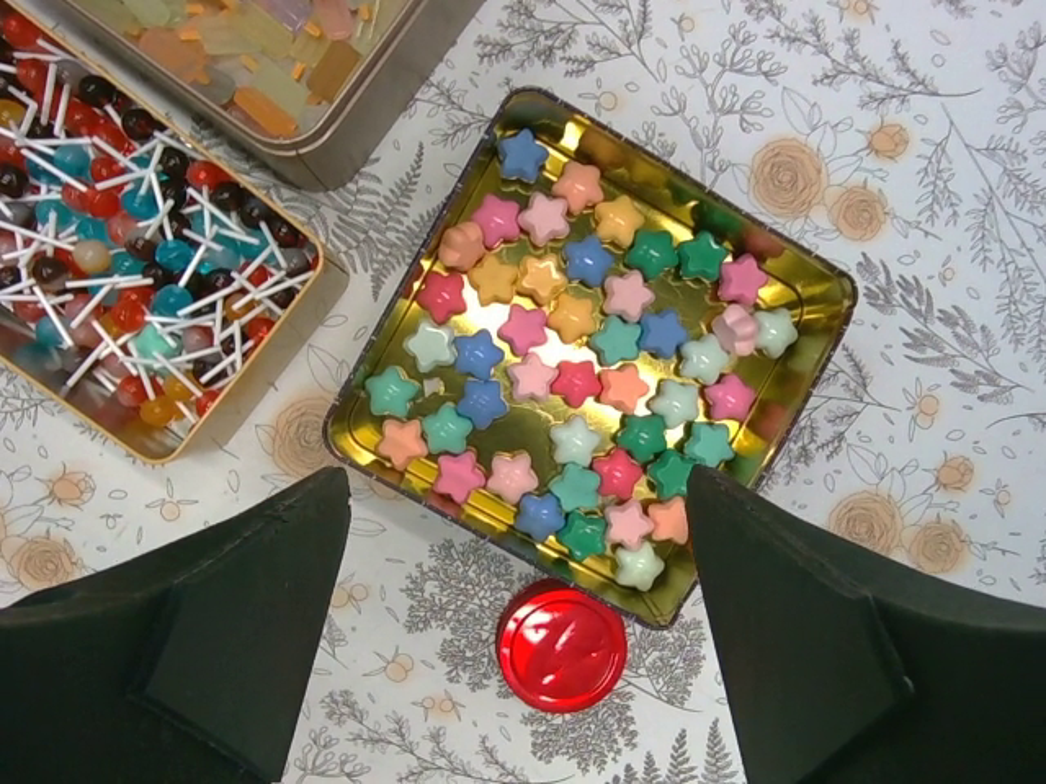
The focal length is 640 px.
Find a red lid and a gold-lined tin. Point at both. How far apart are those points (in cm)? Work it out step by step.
Red lid: at (561, 641), depth ≈ 30.7 cm
Gold-lined tin: at (819, 294), depth ≈ 28.5 cm
Offset in the image plane ≈ 19.8 cm
Depth offset = 30.7 - 28.5 = 2.2 cm
Distance = √(offset in the image plane² + depth offset²) = √(19.8² + 2.2²) = 19.9 cm
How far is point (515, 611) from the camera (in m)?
0.31
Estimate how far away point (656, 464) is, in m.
0.30
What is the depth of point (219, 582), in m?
0.09
